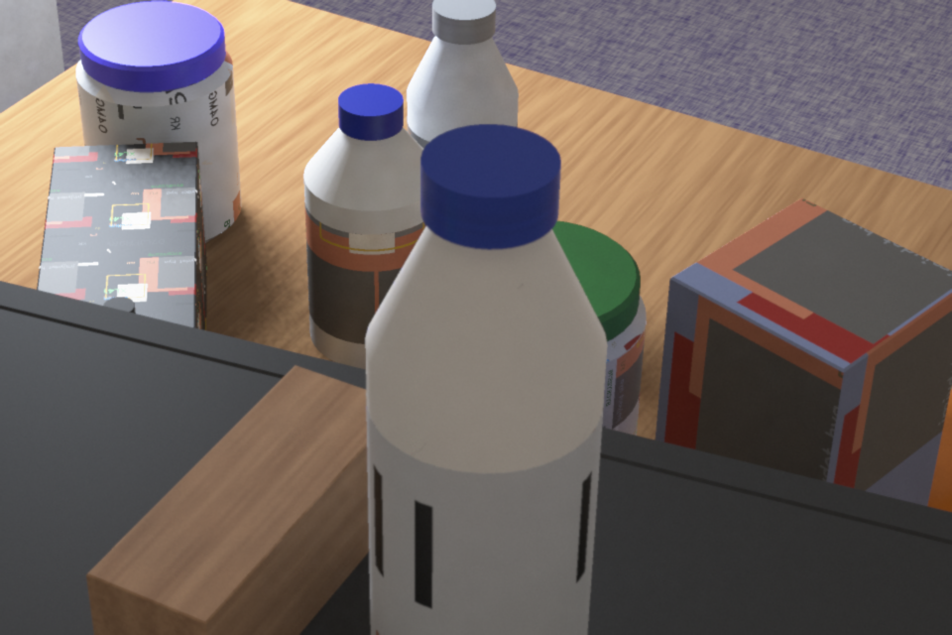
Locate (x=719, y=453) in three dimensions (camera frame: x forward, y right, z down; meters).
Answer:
(0.710, 0.088, 0.049)

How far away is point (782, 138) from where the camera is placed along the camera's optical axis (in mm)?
2731

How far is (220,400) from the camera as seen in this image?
0.606 meters

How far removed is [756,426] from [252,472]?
0.759 feet

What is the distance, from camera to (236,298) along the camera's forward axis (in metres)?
1.001

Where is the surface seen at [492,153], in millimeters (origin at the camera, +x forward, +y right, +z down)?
(422, 4, -35)

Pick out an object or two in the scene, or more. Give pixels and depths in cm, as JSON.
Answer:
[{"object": "block", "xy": [250, 524], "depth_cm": 50.3}, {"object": "jar", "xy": [165, 92], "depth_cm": 97.8}]

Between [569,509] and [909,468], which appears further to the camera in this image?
[909,468]

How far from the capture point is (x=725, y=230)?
105.9 cm

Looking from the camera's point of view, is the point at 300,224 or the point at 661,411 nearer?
the point at 661,411

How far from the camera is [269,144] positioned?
1.123 m

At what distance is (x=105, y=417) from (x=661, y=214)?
525mm

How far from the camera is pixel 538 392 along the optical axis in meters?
0.428

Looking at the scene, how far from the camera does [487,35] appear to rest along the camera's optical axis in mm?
931

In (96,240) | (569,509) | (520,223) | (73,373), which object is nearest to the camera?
(520,223)

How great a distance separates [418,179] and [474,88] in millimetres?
57

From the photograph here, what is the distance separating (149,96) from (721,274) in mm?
389

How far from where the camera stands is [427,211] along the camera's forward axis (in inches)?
16.51
